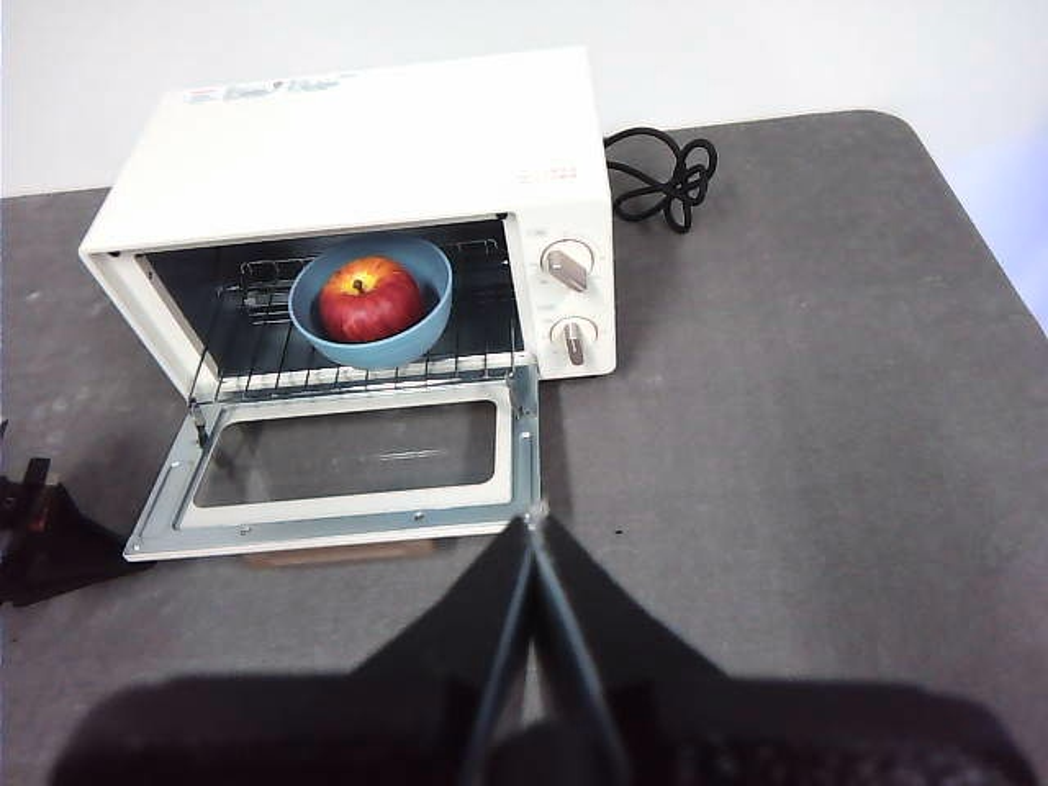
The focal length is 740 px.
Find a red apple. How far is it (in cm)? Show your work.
Location: (369, 298)
Edges: (319, 319), (415, 281)
Span in pixels = √((415 − 319)² + (319 − 281)²) = 103 px
Real span ≈ 7.5 cm
Depth = focal length × real span / span in pixels = 740 × 7.5 / 103 = 53.9 cm
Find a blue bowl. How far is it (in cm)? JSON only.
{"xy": [379, 343], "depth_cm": 50.5}
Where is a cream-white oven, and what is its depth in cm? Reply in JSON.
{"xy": [362, 138], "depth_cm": 54.3}
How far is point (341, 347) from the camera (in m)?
0.51
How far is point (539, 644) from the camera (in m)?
0.11
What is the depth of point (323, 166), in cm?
52.6
